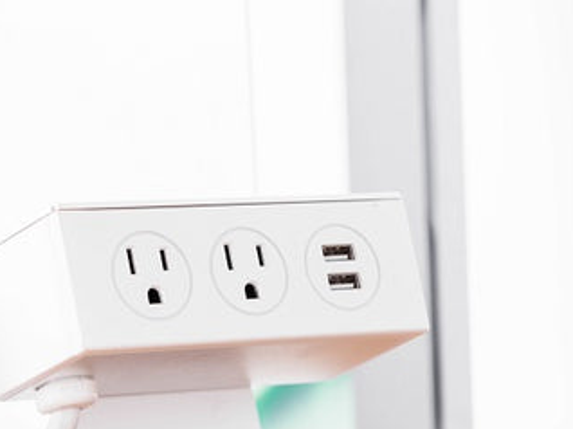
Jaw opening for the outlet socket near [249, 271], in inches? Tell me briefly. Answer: About 1.4 inches, judging by the image.
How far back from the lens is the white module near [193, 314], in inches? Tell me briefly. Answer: Approximately 35.8 inches.
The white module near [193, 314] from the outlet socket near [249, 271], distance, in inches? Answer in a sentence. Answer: The distance is about 1.3 inches.
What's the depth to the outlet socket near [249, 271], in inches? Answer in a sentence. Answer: That's 36.5 inches.
